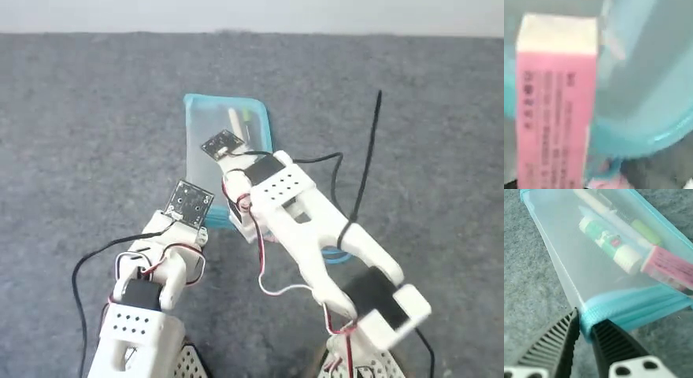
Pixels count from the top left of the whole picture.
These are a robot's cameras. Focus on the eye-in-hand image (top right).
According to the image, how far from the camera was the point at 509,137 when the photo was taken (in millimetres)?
152

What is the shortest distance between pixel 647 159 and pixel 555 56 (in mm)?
88

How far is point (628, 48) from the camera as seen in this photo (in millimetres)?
143

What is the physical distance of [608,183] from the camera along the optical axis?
0.158 metres

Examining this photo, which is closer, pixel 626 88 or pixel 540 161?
pixel 540 161

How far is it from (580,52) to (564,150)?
2.6 centimetres

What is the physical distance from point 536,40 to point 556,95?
1.2 centimetres

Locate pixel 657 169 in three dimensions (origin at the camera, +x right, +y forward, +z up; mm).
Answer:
(23, 159, -29)

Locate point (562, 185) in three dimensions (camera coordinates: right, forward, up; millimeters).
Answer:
(-9, 102, -23)

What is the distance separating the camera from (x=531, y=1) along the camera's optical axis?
0.446 feet

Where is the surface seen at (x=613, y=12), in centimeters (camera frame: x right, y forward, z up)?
(0.5, 13.9, 2.7)

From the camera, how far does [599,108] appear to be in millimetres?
147

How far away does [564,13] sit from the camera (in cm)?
13.8

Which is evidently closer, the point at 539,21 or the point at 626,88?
the point at 539,21

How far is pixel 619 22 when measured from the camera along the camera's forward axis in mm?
140

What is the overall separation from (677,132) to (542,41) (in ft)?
0.235

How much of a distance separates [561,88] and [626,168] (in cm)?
8.2

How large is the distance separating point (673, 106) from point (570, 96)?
6.7 centimetres

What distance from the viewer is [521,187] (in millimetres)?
102

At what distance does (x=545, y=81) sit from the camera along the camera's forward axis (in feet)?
0.274
